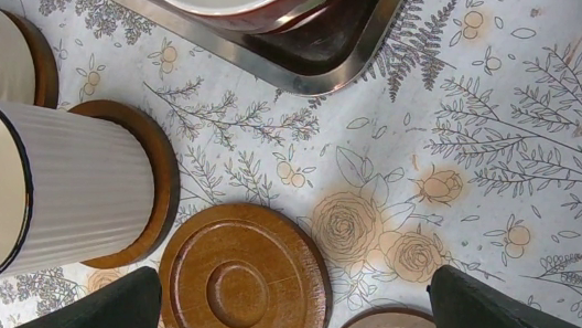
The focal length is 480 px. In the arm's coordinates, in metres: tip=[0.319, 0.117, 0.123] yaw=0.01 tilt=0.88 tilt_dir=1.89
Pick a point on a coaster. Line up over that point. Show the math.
Coaster: pixel (246, 310)
Where the gripper would land: (372, 241)
Offset right in the picture ≈ -0.075 m
Offset up in the picture ≈ -0.043 m
Picture right, in the arm's axes = (cos(yaw), sin(yaw)) = (cos(0.01), sin(0.01)) = (1.000, 0.010)
Picture up, in the arm's axes = (-sin(yaw), cos(yaw)) = (-0.010, 1.000)
Move = offset right × picture right + offset up × picture up = -0.075 × (1.000, 0.010) + (-0.043) × (-0.010, 1.000) = (-0.075, -0.044) m
Target = tip + move = (0.319, 0.117) + (-0.075, -0.044) = (0.244, 0.073) m
Length of the move = √((-0.075)² + (-0.044)²) = 0.087 m
Lined up before moving (within 0.02 m)? 0.087 ≥ 0.02, so no
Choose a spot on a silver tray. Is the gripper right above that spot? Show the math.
Silver tray: pixel (308, 60)
Where the gripper would land: (372, 241)
Offset right in the picture ≈ -0.035 m
Offset up in the picture ≈ 0.099 m
Picture right, in the arm's axes = (cos(yaw), sin(yaw)) = (cos(0.01), sin(0.01)) = (1.000, 0.010)
Picture up, in the arm's axes = (-sin(yaw), cos(yaw)) = (-0.010, 1.000)
Move = offset right × picture right + offset up × picture up = -0.035 × (1.000, 0.010) + 0.099 × (-0.010, 1.000) = (-0.036, 0.099) m
Target = tip + move = (0.319, 0.117) + (-0.036, 0.099) = (0.283, 0.216) m
Length of the move = √((-0.036)² + 0.099²) = 0.105 m
Lined up (within 0.02 m)? 0.105 ≥ 0.02, so no
